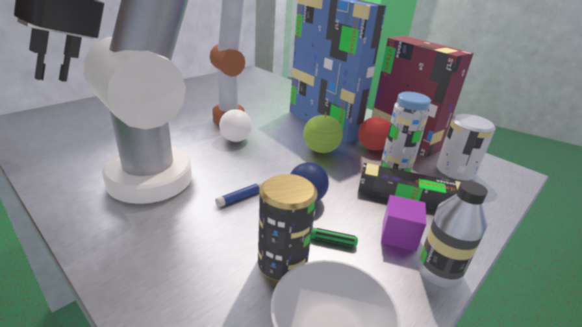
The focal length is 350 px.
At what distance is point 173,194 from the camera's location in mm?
560

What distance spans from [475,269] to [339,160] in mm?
313

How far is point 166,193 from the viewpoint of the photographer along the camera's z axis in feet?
1.803

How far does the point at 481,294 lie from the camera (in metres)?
1.235

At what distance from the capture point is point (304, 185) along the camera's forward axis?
0.406m

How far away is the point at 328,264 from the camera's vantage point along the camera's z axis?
423 millimetres

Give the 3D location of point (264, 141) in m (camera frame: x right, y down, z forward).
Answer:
(-0.056, -0.047, 0.750)

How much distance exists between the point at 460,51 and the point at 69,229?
0.721m

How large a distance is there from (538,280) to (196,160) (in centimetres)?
135.3

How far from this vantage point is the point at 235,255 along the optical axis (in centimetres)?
46.7

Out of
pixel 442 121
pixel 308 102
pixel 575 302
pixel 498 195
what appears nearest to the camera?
pixel 498 195

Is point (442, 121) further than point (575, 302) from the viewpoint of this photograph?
No

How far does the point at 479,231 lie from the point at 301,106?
540mm

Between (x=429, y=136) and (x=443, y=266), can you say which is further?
(x=429, y=136)

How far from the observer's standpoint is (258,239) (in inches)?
16.84

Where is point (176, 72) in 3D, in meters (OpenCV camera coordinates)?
(-0.159, -0.126, 0.486)

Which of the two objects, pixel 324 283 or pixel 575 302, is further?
pixel 575 302

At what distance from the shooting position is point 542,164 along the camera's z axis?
2100 millimetres

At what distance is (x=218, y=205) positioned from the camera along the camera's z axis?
547 millimetres

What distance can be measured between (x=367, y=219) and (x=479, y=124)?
279mm

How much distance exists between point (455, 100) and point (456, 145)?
0.371 feet

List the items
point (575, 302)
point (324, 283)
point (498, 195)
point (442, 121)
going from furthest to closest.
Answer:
1. point (575, 302)
2. point (442, 121)
3. point (498, 195)
4. point (324, 283)

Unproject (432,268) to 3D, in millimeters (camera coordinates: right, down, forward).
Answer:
(179, 133, 444)
